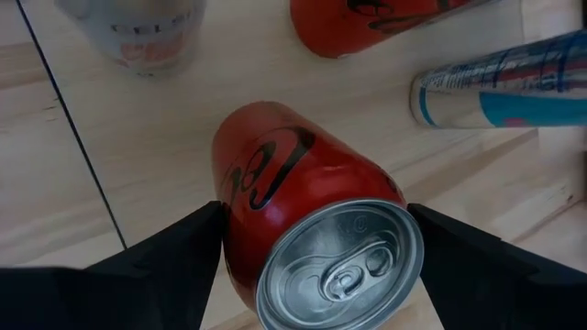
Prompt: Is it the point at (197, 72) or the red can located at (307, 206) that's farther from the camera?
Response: point at (197, 72)

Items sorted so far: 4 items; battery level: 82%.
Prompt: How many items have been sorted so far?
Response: So far, 4 items have been sorted.

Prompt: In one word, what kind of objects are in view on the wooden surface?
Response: Cans

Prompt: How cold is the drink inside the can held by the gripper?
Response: I can't tell how cold the drink is from a photo.

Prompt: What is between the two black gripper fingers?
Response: A red can

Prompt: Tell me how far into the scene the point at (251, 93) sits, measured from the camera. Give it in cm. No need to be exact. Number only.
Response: 21

